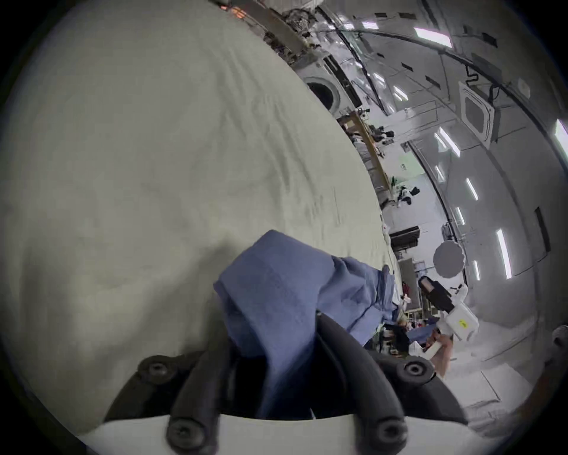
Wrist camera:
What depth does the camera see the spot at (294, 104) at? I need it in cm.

36.5

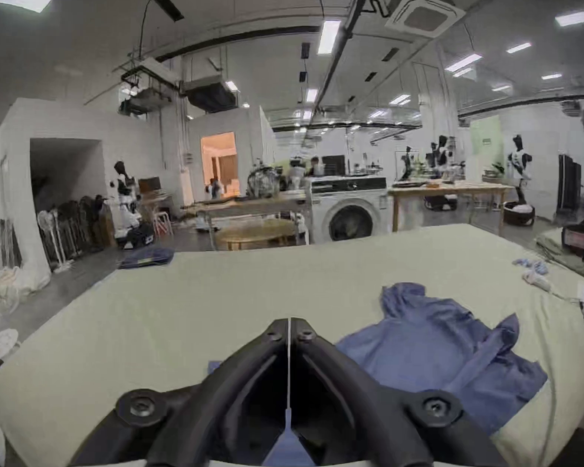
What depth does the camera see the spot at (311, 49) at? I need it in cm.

535.2

